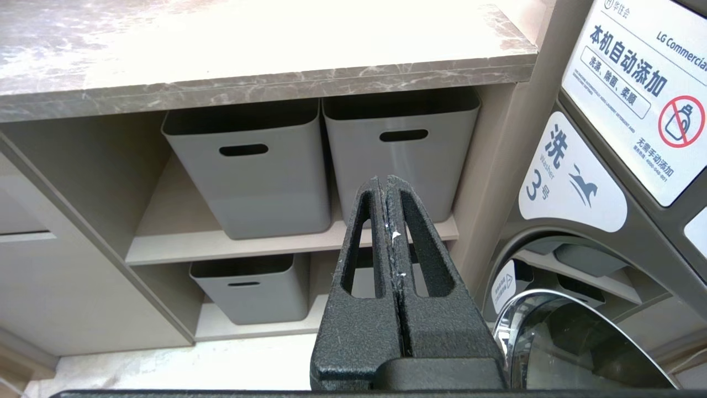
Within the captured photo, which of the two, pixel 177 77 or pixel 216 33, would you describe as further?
pixel 216 33

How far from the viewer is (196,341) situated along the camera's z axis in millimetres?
1055

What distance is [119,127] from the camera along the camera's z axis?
2.517ft

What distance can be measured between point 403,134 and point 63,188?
0.582m

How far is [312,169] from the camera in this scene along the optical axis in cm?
62.8

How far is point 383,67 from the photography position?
418 mm

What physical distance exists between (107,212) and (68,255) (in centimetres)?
10.8

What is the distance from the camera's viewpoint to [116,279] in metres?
0.766

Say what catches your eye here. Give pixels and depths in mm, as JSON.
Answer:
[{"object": "washer", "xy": [596, 182], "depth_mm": 319}]

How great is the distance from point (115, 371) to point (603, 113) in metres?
1.288

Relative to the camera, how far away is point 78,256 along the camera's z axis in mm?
698

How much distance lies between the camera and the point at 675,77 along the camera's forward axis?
0.234 m

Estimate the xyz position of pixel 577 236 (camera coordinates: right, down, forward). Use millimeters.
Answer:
(239, 42, 377)

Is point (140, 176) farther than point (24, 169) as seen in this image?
Yes

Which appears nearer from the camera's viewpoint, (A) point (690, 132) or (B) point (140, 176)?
(A) point (690, 132)

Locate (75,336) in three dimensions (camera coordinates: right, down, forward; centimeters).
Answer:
(-74.6, 37.7, 95.3)

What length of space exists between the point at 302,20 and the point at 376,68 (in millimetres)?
176

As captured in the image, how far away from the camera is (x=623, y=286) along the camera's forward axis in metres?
0.609
